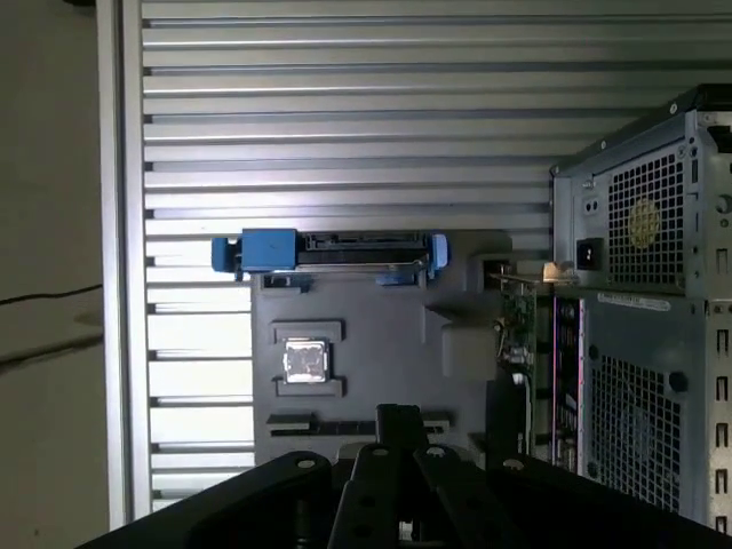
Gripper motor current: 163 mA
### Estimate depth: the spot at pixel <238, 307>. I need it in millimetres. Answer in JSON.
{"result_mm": 378}

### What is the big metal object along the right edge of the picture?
It is an open computer case with mesh vent panels.

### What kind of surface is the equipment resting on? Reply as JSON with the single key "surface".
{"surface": "slotted silver metal table"}

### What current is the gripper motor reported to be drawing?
163 mA

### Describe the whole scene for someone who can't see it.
A robot gripper reaches in from the bottom over a silver metal work surface with parallel grooves. A dark grey tray or fixture holds a small square silvery chip and a long black and blue part, and a computer case with circuit boards stands on the right.

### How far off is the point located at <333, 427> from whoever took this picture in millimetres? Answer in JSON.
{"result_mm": 367}

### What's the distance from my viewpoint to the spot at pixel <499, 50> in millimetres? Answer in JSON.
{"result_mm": 377}

